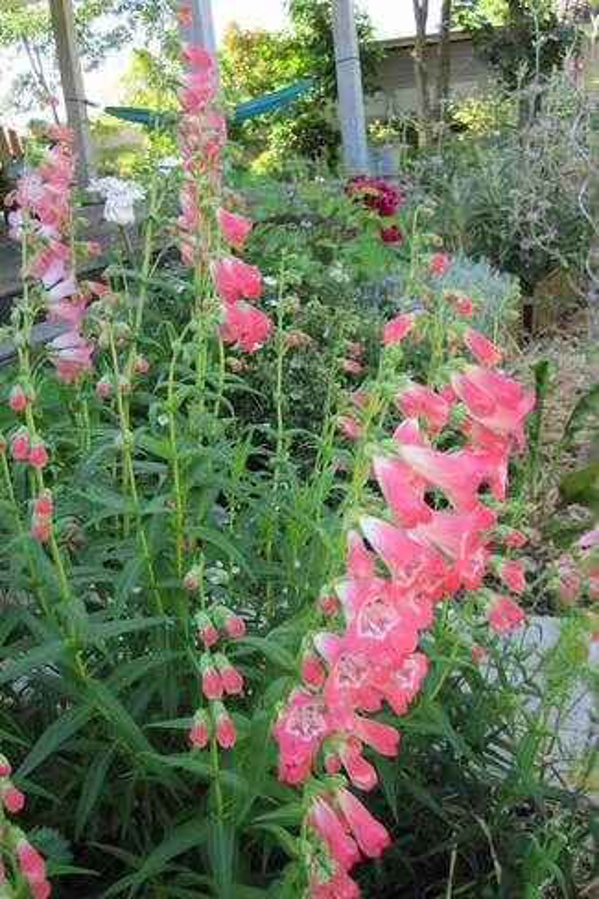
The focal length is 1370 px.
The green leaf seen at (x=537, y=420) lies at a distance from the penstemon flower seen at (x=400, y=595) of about 0.739m.
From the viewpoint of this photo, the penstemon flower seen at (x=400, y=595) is 0.595m away.
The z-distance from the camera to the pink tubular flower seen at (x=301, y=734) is 0.612m.
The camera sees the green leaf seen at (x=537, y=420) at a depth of 1.305m.
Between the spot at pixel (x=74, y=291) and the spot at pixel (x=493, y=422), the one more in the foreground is the spot at pixel (x=493, y=422).
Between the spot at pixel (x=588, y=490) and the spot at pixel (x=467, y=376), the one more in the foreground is the spot at pixel (x=467, y=376).
